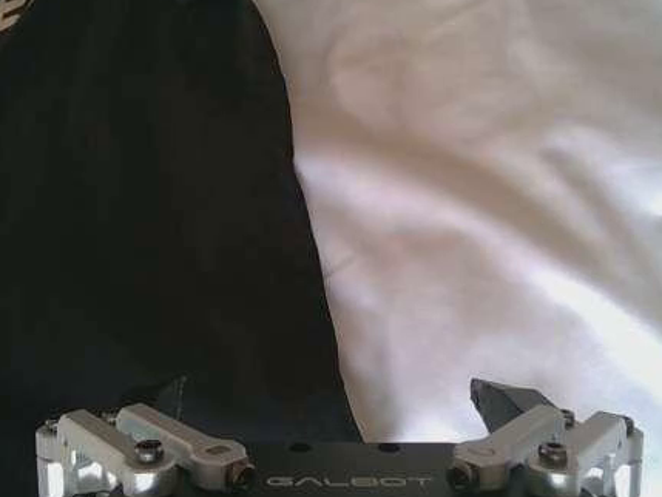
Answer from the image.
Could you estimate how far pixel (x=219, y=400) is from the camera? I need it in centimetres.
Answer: It's roughly 26.0 centimetres from the lens.
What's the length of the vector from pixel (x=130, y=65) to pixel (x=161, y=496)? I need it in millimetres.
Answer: They're about 320 millimetres apart.
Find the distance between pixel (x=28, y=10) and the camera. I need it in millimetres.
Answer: 429 millimetres or so.
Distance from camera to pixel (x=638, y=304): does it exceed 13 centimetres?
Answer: Yes
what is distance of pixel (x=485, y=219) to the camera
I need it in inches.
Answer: That's 10.6 inches.
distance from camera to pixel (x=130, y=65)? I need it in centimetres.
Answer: 37.2 centimetres or so.
